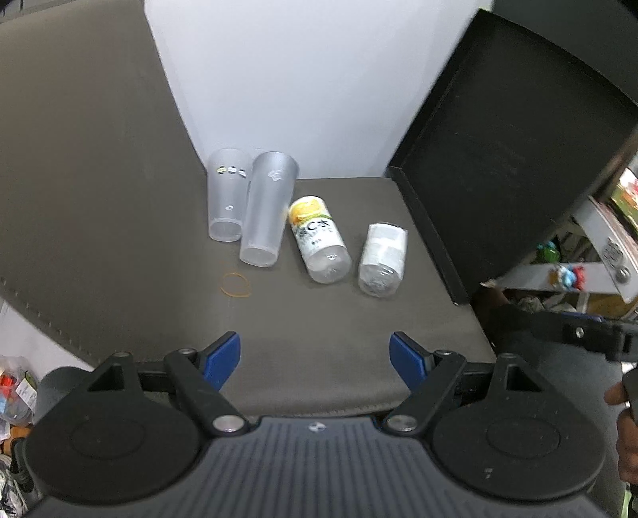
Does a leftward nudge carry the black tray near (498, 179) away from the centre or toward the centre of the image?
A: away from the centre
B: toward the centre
B
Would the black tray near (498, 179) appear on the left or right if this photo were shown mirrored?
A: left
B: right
A
